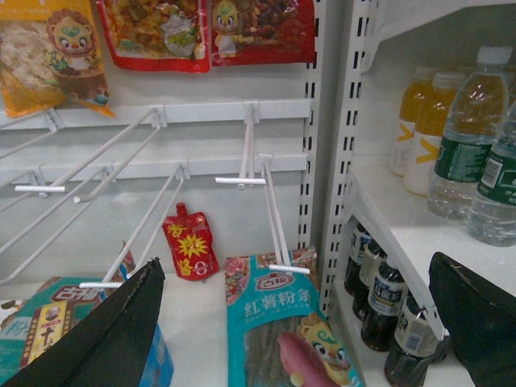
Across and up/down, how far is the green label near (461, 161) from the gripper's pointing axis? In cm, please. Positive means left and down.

[-24.1, 9.8]

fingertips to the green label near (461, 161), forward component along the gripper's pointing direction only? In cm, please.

30.6

